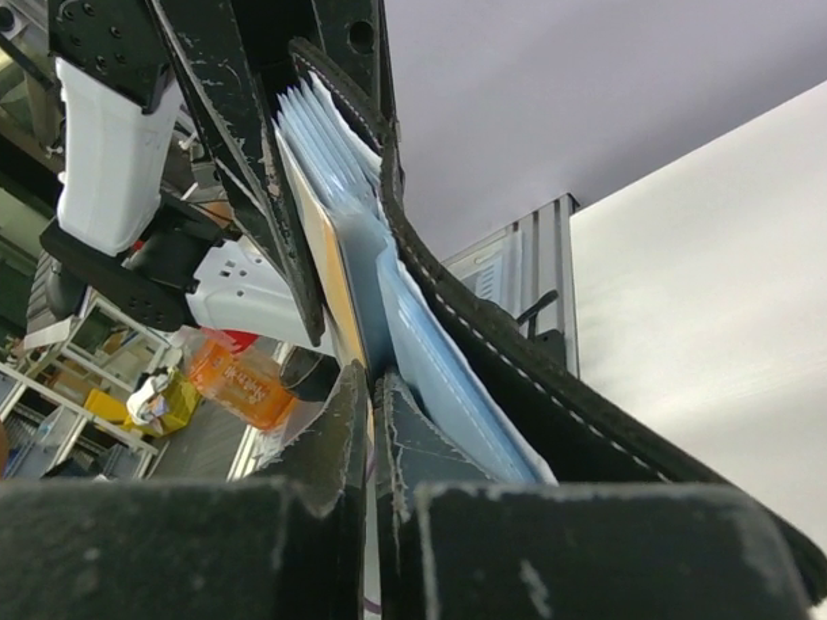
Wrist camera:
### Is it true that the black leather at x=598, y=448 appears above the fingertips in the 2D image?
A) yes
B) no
B

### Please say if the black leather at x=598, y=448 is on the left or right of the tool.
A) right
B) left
A

